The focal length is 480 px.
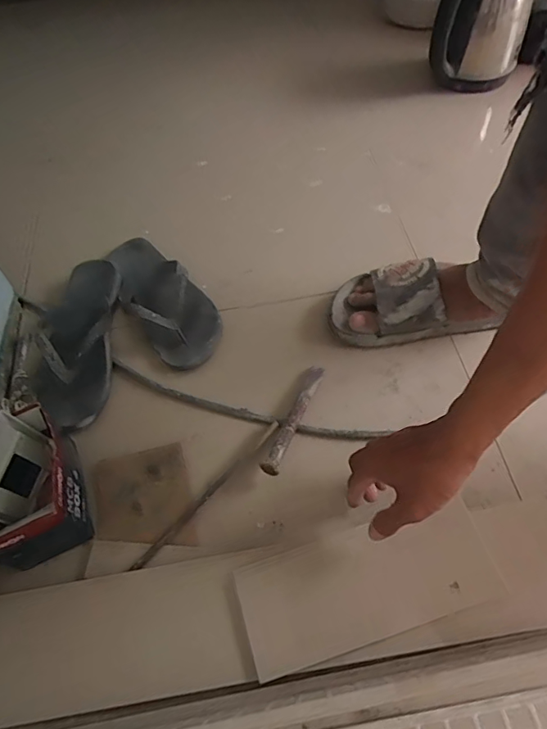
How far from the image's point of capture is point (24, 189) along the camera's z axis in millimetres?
953

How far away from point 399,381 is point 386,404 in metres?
0.038

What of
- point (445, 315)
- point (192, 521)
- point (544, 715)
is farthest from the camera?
point (445, 315)

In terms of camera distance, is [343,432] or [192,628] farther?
[343,432]

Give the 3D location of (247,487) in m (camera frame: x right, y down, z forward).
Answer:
(-0.030, 0.142, 0.553)

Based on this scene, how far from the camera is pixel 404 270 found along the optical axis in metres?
0.640

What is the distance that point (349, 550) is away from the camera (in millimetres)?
485

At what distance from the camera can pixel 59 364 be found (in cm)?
61.7

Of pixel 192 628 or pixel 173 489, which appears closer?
pixel 192 628

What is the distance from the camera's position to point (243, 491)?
0.550m

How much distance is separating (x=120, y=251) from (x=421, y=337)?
1.515 feet

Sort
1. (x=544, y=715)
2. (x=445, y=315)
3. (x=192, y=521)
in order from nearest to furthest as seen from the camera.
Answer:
(x=544, y=715)
(x=192, y=521)
(x=445, y=315)

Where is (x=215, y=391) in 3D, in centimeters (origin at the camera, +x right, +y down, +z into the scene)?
(-7.4, 3.4, 61.4)

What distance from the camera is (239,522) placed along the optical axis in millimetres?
530

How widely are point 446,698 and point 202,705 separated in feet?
0.705

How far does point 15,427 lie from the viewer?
1.636 ft

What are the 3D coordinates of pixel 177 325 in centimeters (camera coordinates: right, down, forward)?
(-12.9, -5.2, 64.5)

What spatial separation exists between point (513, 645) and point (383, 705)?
128 mm

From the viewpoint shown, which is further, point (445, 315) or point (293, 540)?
point (445, 315)

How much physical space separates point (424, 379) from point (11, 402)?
0.534m

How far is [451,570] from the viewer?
18.28 inches

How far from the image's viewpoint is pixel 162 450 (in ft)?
1.878

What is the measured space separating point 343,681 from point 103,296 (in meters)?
0.552
